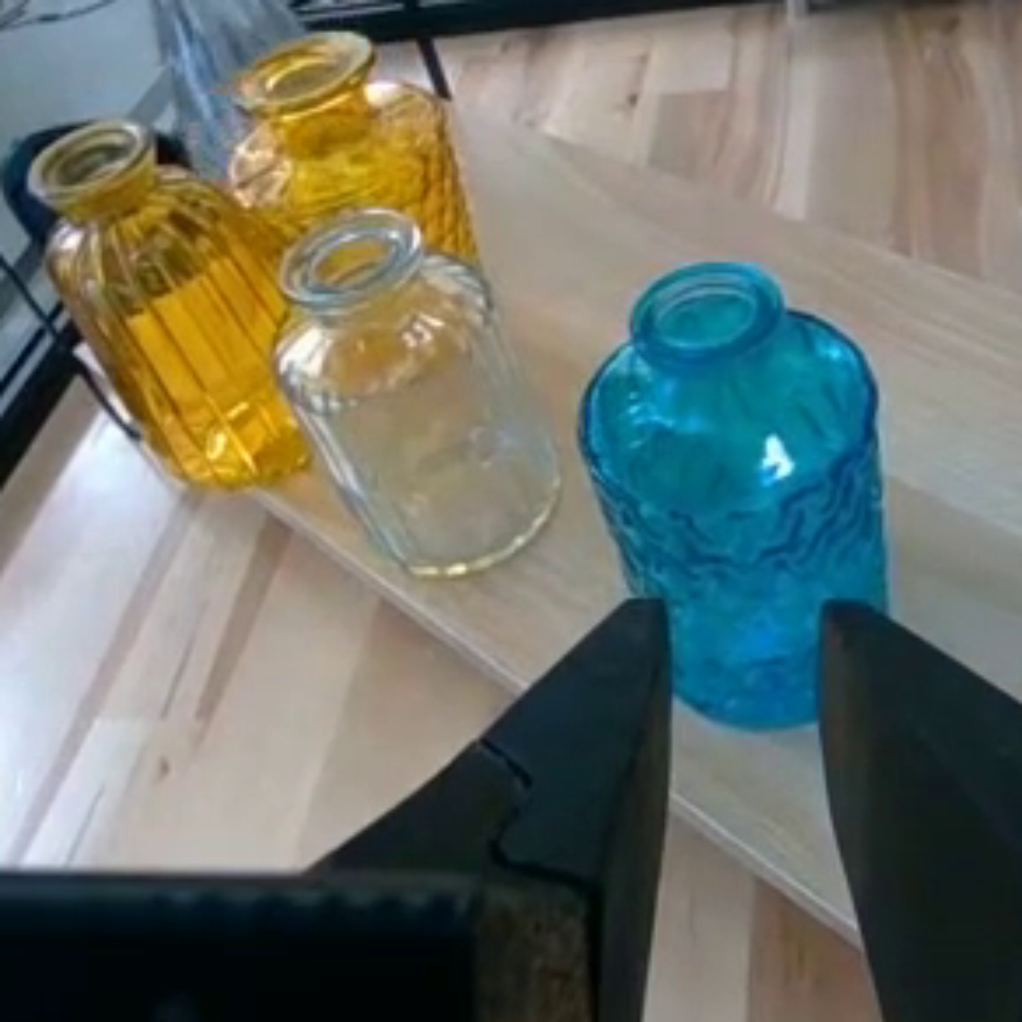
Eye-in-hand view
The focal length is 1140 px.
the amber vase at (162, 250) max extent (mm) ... 118
